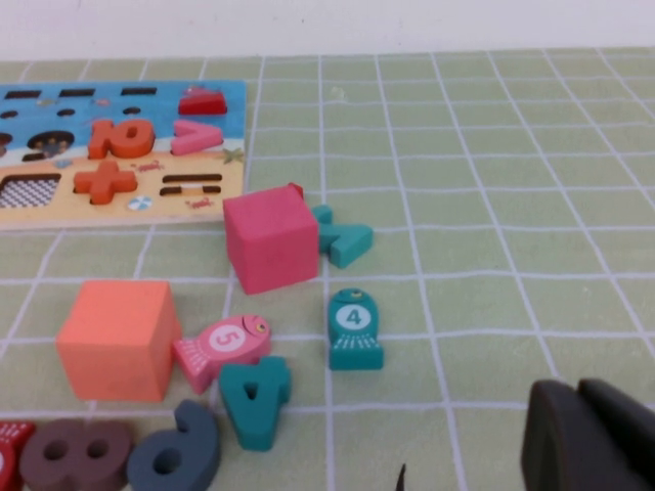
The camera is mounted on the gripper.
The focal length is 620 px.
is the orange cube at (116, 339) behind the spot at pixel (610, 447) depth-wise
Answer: Yes.
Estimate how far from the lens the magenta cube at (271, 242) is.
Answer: Approximately 28.8 cm.
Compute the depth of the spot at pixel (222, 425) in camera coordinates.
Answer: Approximately 24.7 cm.
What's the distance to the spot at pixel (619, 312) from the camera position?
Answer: Approximately 30.2 cm.
